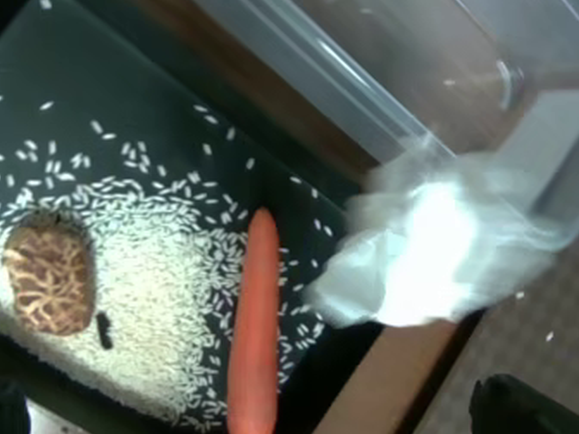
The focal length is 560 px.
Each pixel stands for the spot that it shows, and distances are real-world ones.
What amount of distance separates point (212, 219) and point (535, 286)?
0.24 meters

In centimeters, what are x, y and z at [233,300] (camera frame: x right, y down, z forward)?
(-3.4, 5.0, 33.7)

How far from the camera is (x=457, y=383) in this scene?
0.40 meters

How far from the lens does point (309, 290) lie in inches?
13.93

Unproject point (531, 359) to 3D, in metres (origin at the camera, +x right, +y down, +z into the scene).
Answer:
(0.174, 0.103, 0.418)

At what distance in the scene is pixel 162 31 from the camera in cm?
29.7

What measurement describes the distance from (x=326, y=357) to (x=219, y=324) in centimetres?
7.1

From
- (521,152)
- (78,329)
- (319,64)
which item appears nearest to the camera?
(319,64)

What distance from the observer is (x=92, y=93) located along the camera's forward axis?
297mm

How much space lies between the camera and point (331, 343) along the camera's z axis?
35.7cm

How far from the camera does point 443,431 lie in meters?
0.40

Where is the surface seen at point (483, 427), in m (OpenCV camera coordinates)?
(0.032, 0.035, 0.096)

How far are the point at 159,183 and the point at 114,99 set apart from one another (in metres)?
0.05

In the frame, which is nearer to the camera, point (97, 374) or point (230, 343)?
point (97, 374)

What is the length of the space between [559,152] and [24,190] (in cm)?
30.0

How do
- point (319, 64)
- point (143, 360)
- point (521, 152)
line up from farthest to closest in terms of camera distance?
point (521, 152), point (143, 360), point (319, 64)

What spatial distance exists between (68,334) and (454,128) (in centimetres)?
27.0

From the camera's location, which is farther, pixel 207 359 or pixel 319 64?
pixel 207 359

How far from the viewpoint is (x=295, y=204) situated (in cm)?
34.4

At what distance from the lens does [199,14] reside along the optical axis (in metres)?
0.31

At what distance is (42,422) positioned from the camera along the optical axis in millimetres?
310

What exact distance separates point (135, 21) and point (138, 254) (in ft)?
0.42

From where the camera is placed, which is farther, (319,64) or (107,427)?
(107,427)
